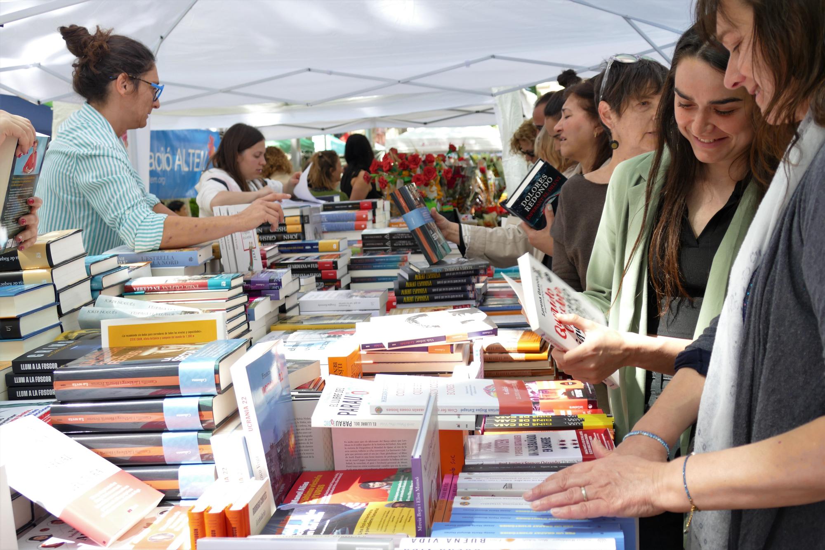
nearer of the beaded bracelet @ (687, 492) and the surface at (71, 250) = the beaded bracelet @ (687, 492)
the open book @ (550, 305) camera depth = 1.30 m
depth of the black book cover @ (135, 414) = 1.26 m
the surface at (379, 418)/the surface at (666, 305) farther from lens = the surface at (666, 305)
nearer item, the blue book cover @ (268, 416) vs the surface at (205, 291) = the blue book cover @ (268, 416)
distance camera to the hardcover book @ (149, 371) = 1.26 m
